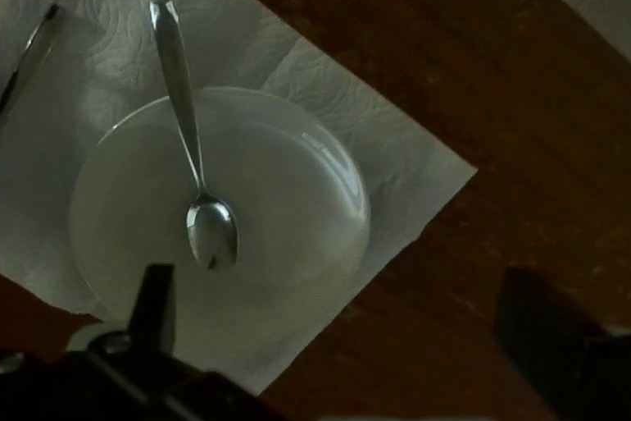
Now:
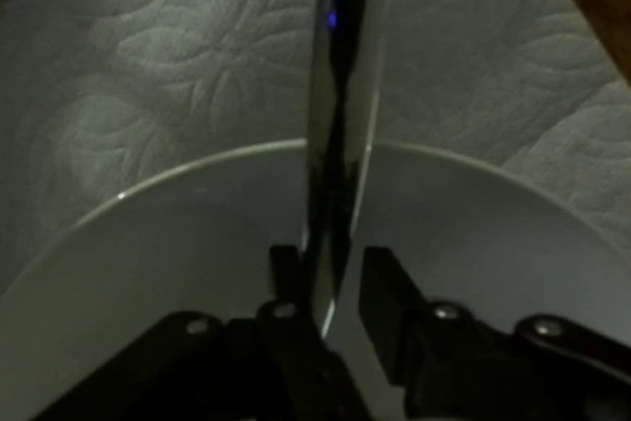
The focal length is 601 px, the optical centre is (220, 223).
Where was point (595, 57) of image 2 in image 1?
[288, 31]
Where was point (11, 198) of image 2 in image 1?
[68, 138]
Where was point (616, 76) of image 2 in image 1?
[299, 36]
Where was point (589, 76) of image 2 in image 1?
[288, 39]
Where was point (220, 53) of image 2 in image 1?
[137, 63]
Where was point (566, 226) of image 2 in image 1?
[284, 104]
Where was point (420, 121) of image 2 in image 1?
[226, 71]
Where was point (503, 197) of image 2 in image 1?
[256, 98]
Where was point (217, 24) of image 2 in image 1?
[133, 51]
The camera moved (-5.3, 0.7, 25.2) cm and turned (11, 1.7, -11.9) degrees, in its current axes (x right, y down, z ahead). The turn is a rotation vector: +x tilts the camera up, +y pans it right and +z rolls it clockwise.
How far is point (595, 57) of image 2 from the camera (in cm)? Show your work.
In image 1: (288, 31)
Lens distortion: small
With the camera's turn undone = (288, 31) rotated by (-11, -1.7, 11.9) degrees = (293, 167)
Parallax in x = 293 - 595 = -302 px
Pixels from centre = 293 - 220 = 73 px
Depth = (focal length · move right - pixels from centre · move ahead) / parallax = (601 · (-5.3) - 73 · 25.2) / (-302) = (-3185.3 - 1839.6) / (-302) = -5024.9 / (-302) = 16.6 cm
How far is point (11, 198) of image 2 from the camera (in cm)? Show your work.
In image 1: (68, 138)
Lens distortion: small
With the camera's turn undone = (68, 138) rotated by (-11, -1.7, 11.9) degrees = (60, 222)
Parallax in x = 60 - 11 = 49 px
Pixels from centre = 60 - 220 = -160 px
Depth = (focal length · move right - pixels from centre · move ahead) / parallax = (601 · (-5.3) - (-160) · 25.2) / 49 = (-3185.3 - (-4032)) / 49 = 846.7 / 49 = 17.3 cm
